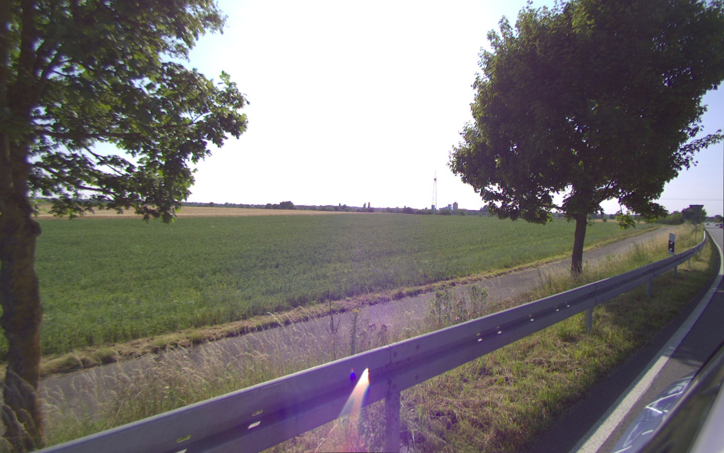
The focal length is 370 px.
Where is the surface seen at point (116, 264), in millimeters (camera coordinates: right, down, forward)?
(-11385, 1896, 17704)

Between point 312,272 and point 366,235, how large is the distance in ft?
69.6

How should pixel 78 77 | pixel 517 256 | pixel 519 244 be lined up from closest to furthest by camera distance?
1. pixel 78 77
2. pixel 517 256
3. pixel 519 244

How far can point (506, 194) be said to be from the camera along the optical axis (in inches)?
598

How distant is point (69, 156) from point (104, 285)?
1176 centimetres

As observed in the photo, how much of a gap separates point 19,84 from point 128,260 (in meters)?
18.3

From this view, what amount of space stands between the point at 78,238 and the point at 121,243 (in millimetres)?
5268

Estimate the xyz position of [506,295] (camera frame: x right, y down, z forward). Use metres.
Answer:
(5.71, 2.69, 14.27)

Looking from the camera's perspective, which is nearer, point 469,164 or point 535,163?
point 535,163

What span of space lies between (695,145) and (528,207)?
5.19m

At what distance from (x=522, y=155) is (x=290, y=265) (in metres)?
12.2

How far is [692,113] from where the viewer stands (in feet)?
35.4

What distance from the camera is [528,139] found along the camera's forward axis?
1117 centimetres

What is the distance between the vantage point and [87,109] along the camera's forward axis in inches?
180

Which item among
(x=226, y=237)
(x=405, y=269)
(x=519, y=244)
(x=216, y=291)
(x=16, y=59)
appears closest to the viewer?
(x=16, y=59)

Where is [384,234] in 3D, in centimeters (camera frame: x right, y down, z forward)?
(298, 127, 4150)

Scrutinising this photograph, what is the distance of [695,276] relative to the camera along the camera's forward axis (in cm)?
1041

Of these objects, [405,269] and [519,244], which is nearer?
[405,269]

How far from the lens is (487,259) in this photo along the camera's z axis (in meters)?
23.1

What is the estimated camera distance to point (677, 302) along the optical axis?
7.06 metres

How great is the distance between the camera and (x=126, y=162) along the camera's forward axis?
3.69 meters

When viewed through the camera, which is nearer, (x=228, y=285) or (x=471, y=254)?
(x=228, y=285)

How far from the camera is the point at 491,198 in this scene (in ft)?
45.4
